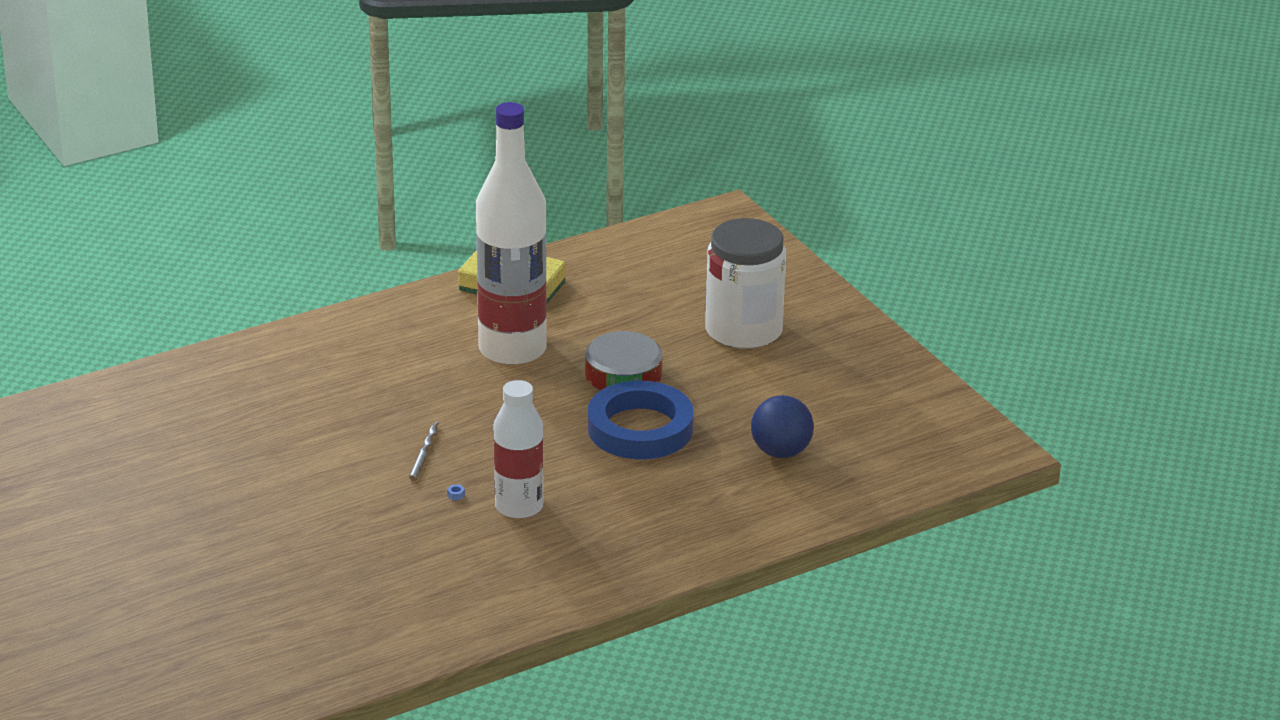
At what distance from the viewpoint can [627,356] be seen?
10.687 ft

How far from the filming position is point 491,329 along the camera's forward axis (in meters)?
3.288

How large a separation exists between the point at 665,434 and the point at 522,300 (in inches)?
9.35

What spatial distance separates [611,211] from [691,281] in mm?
1520

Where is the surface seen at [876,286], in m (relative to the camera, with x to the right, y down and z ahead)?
(0.388, -0.120, 4.886)

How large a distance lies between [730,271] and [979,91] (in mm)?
2267

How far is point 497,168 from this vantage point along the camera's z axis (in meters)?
3.198

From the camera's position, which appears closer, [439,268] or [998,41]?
[439,268]

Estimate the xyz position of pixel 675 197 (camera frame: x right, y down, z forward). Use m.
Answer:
(0.061, -0.279, 5.116)

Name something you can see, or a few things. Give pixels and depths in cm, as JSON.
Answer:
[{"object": "ball", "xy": [782, 426], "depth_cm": 311.9}, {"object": "jar", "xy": [745, 283], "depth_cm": 328.1}]

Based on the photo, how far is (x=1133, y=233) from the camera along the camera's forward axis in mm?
5038

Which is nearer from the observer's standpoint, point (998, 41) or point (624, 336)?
point (624, 336)

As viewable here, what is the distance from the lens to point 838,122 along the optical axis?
5344 millimetres

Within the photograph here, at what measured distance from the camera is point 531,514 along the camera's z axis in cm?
307.0

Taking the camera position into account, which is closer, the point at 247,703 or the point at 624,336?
the point at 247,703

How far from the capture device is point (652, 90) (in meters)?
5.435

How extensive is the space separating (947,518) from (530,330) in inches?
20.26

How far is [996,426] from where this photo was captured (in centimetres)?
321.7
